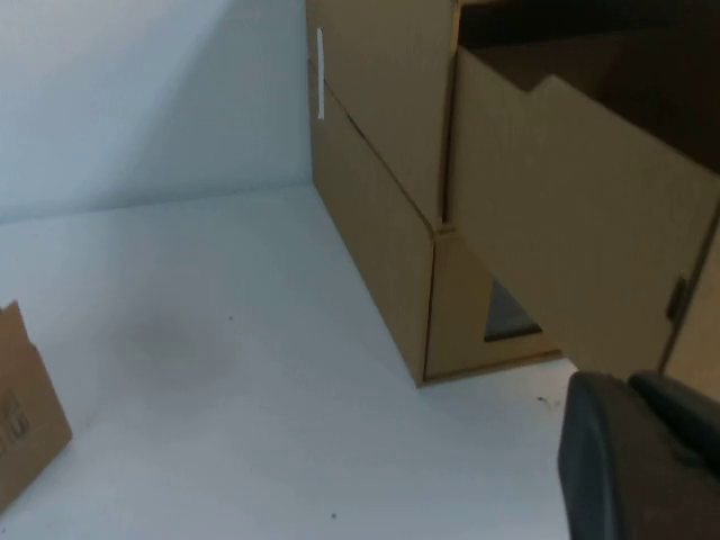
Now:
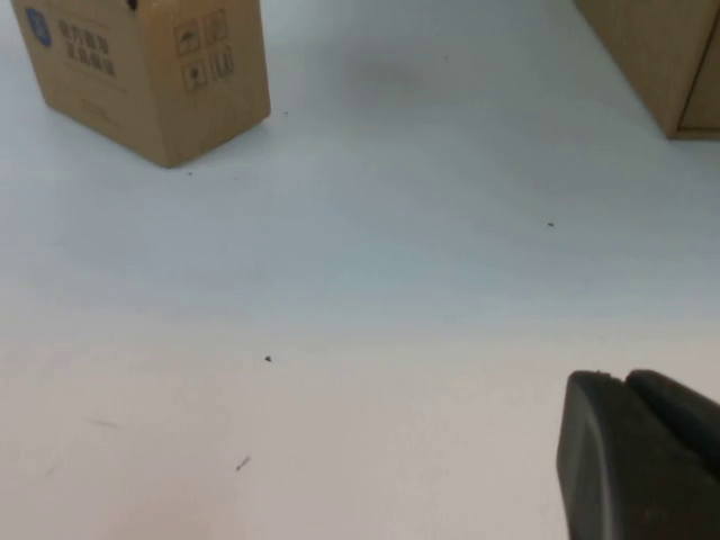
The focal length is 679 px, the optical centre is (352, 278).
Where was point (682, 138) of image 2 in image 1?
[427, 385]
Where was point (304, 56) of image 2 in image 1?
[95, 337]
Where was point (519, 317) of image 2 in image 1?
out of view
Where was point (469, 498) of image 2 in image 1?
out of view
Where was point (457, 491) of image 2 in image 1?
out of view
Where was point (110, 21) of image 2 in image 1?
out of view
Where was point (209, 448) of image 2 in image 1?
out of view
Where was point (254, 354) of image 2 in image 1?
out of view
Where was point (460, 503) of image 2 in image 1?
out of view
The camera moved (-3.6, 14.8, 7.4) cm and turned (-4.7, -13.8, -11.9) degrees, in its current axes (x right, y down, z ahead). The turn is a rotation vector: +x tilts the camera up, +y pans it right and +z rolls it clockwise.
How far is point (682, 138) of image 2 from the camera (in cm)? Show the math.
Match in image 1: (427, 385)
Lens distortion: small
Corrected for the turn = (427, 385) rotated by (4.7, 13.8, 11.9) degrees = (578, 364)
Disparity in y = 364 - 138 = 226 px
Pixels from centre = 364 - 278 = 86 px
Depth = (focal length · move down - pixels from centre · move ahead) / disparity = (679 · 14.8 - 86 · 7.4) / 226 = (10049.2 - 636.4) / 226 = 9412.8 / 226 = 41.6 cm
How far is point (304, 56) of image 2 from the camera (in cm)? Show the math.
Match in image 1: (95, 337)
Lens distortion: small
Corrected for the turn = (95, 337) rotated by (4.7, 13.8, 11.9) degrees = (268, 245)
Disparity in y = 245 - 56 = 189 px
Pixels from centre = 245 - 278 = -33 px
Depth = (focal length · move down - pixels from centre · move ahead) / disparity = (679 · 14.8 - (-33) · 7.4) / 189 = (10049.2 - (-244.2)) / 189 = 10293.4 / 189 = 54.5 cm
